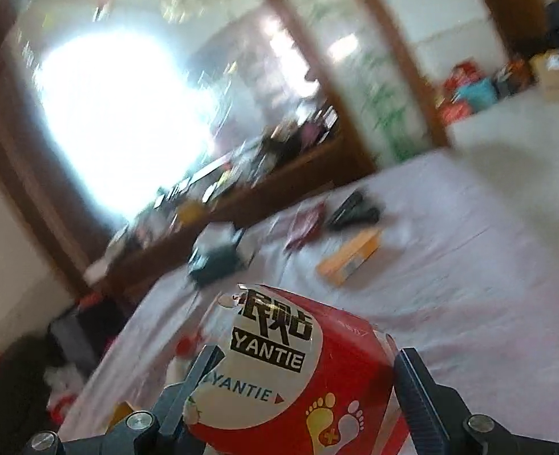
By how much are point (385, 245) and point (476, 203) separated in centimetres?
15.5

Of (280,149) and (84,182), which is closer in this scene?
(280,149)

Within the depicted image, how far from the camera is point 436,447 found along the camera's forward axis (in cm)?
6.5

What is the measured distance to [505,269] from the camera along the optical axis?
319 mm

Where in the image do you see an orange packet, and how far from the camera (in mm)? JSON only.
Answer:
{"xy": [351, 256], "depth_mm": 498}

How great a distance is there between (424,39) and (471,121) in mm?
1318

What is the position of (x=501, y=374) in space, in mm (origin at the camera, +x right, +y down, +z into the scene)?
(178, 115, 222)

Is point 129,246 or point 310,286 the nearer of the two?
point 310,286

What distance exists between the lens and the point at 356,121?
1094mm

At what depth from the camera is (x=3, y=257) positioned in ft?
4.441

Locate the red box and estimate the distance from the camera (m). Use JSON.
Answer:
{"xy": [303, 391], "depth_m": 0.085}

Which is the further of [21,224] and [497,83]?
[497,83]

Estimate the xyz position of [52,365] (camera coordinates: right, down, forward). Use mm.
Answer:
(-993, 558, 1189)

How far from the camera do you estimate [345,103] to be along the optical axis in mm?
969

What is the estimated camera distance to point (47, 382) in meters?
1.109

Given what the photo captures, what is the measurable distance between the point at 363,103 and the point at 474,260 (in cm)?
83.0

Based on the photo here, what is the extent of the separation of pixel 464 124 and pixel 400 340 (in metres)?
3.659

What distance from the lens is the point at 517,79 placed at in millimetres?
3268

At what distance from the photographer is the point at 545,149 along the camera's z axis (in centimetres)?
195.7
